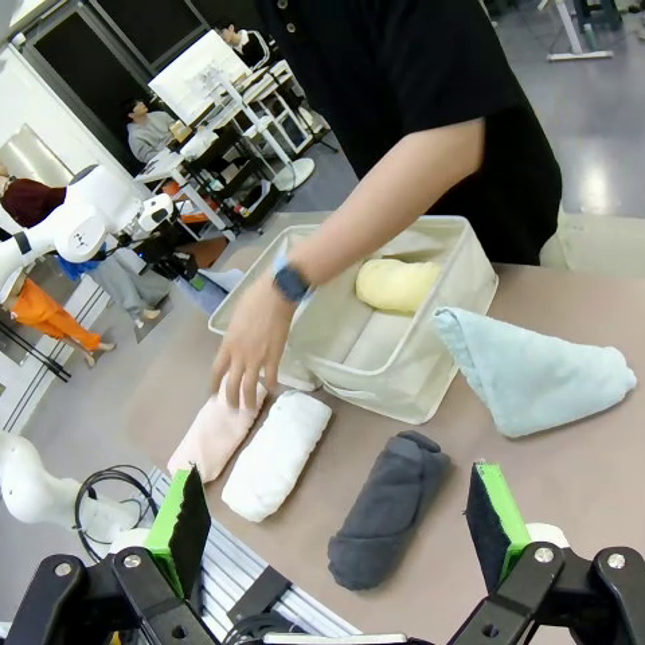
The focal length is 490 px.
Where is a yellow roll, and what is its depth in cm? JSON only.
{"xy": [390, 285], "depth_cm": 77.0}
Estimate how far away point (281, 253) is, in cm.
98.3
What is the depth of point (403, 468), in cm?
57.0
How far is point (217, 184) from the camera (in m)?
3.168
